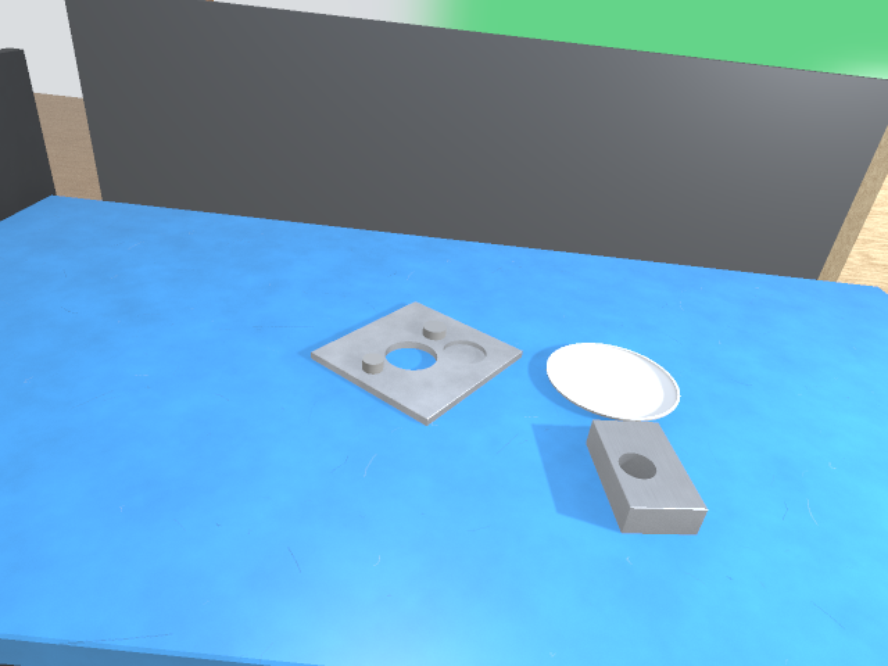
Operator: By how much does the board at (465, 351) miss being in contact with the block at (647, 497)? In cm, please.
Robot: 12 cm
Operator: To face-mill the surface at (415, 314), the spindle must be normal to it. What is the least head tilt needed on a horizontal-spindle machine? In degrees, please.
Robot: 90°
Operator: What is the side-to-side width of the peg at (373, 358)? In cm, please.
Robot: 2 cm
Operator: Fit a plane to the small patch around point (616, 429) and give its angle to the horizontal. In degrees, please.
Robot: 0°
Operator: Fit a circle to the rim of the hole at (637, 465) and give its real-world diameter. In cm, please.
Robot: 3 cm
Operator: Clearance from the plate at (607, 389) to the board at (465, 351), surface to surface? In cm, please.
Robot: 3 cm
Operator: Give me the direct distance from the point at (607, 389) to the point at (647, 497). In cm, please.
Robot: 18 cm
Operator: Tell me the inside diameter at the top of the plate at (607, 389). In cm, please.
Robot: 13 cm
